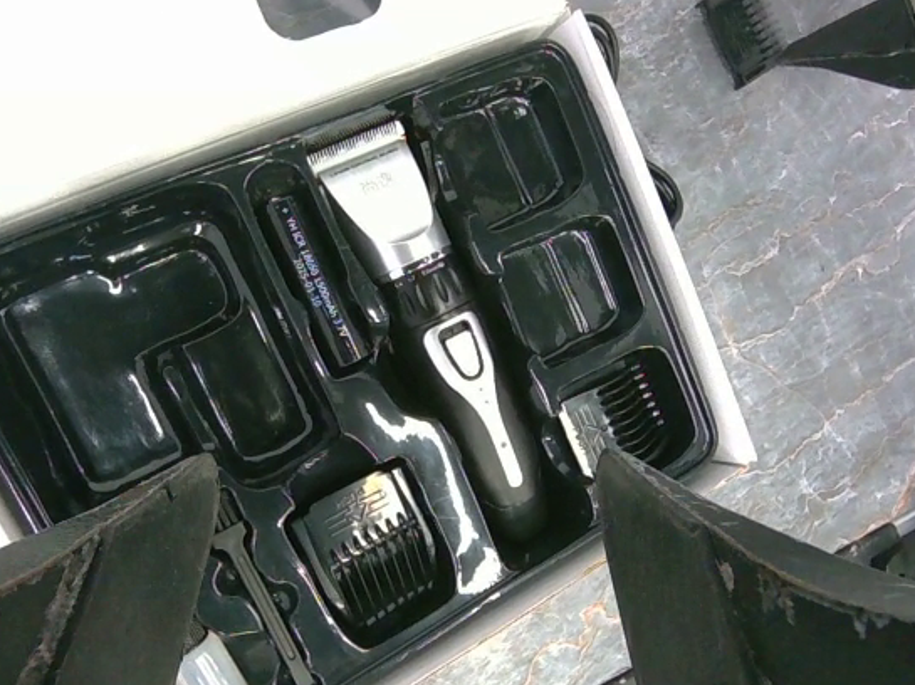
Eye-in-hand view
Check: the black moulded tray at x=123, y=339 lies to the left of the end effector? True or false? true
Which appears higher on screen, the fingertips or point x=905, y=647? the fingertips
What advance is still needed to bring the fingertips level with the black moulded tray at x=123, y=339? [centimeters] 8.9 centimeters
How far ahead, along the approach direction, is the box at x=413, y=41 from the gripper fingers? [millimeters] 168 millimeters
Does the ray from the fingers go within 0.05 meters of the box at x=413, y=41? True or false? true
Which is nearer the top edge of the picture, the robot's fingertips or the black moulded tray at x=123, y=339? the black moulded tray at x=123, y=339
